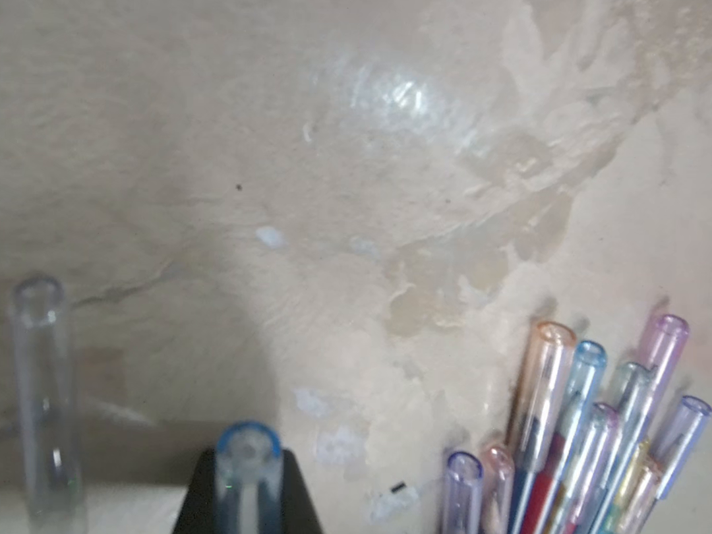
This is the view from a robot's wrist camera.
Depth of the spot at <358, 264> from the viewer? (in inches) Use a full sentence. The camera sees the spot at <358, 264> at a depth of 3.7 inches.
Depth of the blue-rimmed cap at <250, 450> from the viewer? (in inches) Use a full sentence. The camera sees the blue-rimmed cap at <250, 450> at a depth of 3.6 inches.
Depth of the spot at <509, 532> from the viewer? (in inches) Use a full sentence. The camera sees the spot at <509, 532> at a depth of 6.9 inches.
Depth of the spot at <589, 169> from the viewer? (in inches) Use a full sentence. The camera sees the spot at <589, 169> at a depth of 4.9 inches.
Depth of the spot at <387, 478> from the viewer? (in inches) Use a full sentence. The camera sees the spot at <387, 478> at a depth of 5.2 inches.
Depth of the spot at <643, 504> from the viewer? (in inches) Use a full sentence. The camera sees the spot at <643, 504> at a depth of 9.3 inches.
Taking 1 inch as the threshold, is the spot at <55, 354> beyond it from the camera? Write 1 for yes and 0 for no. 1
What depth does the camera see the spot at <600, 289> at? (in inches) Use a full sentence. The z-distance from the camera to the spot at <600, 289> is 6.0 inches.
